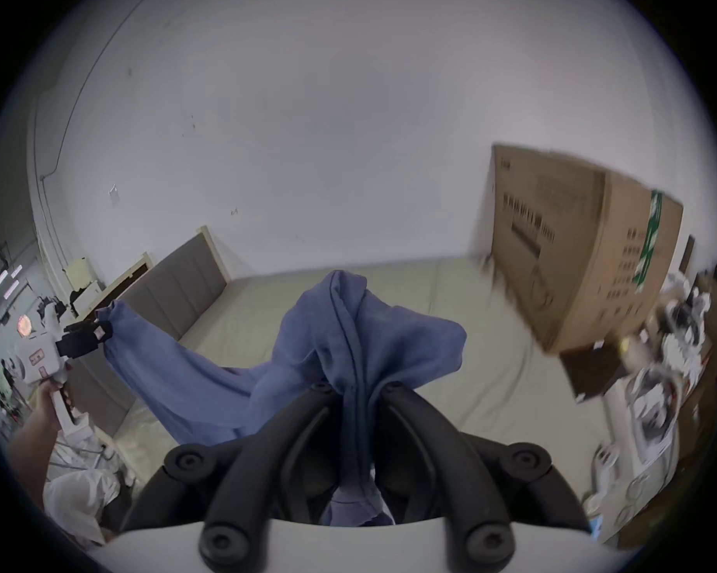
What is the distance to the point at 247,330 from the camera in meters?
0.82

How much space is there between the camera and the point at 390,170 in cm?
82.2

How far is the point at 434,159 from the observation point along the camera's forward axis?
30.08 inches

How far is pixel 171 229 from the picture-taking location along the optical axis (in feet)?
3.73

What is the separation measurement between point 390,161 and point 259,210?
2.232 ft

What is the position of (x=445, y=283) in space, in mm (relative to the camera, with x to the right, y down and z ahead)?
(342, -11, 829)

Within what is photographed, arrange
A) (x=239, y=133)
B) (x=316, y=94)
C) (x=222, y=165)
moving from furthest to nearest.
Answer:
(x=222, y=165), (x=239, y=133), (x=316, y=94)

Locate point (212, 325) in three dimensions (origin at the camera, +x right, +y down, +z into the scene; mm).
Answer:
(-692, 190, 888)

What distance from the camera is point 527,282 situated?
0.61 metres

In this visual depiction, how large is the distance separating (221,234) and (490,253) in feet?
4.79

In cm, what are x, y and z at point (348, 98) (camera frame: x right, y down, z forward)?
(-3.8, -74.3, 66.2)

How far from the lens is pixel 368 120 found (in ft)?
2.33

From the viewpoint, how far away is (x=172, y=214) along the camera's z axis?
1.07 m

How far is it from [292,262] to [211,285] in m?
0.52

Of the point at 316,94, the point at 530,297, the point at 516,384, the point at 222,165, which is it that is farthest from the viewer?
the point at 222,165

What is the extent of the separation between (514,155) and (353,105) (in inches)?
24.89

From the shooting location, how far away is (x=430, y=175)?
2.642 ft

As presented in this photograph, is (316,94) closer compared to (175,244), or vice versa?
(316,94)

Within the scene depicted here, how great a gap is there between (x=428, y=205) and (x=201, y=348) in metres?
1.16

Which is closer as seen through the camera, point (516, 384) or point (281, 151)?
point (516, 384)

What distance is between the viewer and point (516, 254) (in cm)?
68.3

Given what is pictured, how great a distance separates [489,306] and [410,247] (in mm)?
464

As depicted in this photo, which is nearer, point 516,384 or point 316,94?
point 516,384
